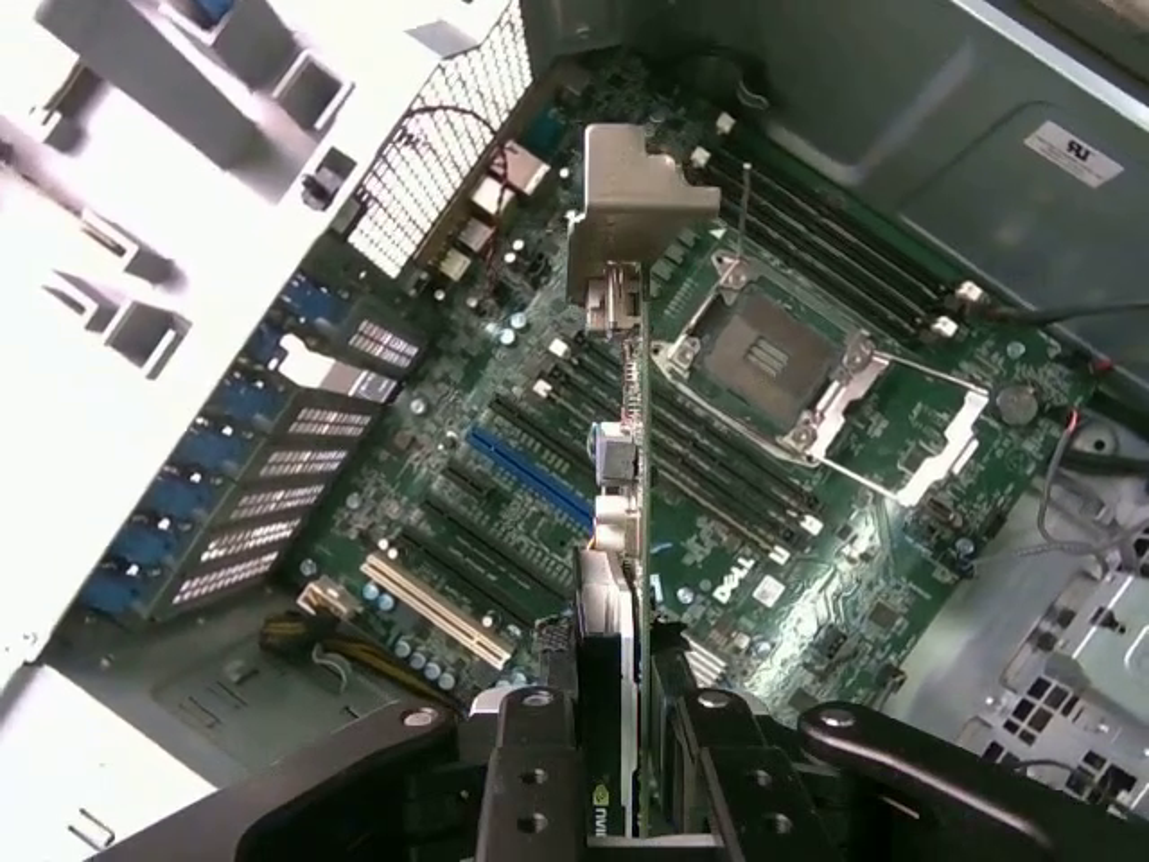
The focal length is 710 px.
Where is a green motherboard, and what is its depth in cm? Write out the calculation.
Pixel: (803, 582)
Edge pixels: (422, 294), (923, 627)
Apparent size = sqrt((923 - 422)^2 + (627 - 294)^2) = 602 px
Physical size: about 29.7 cm
Depth = focal length * physical size / apparent size = 710 * 29.7 / 602 = 35.0 cm
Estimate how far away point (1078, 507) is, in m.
0.361
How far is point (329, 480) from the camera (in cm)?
34.9
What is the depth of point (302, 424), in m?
0.274
